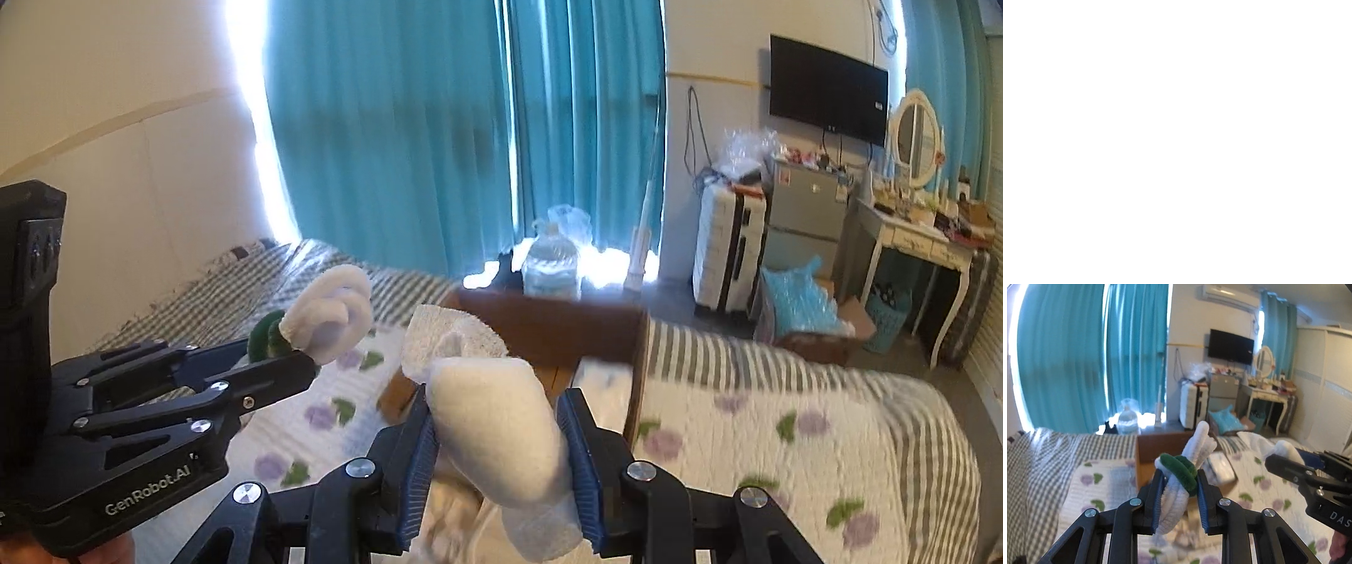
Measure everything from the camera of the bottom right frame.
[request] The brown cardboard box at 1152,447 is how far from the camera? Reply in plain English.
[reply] 1.4 feet or so.
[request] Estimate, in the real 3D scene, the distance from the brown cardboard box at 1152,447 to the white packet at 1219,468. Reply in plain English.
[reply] I get 0.7 feet.
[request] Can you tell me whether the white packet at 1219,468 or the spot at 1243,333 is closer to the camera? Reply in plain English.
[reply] The white packet at 1219,468 is nearer the lens.
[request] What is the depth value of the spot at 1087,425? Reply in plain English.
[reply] Estimated at 4.9 feet.
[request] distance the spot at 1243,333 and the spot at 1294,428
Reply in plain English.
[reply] Best guess: 5.8 feet.
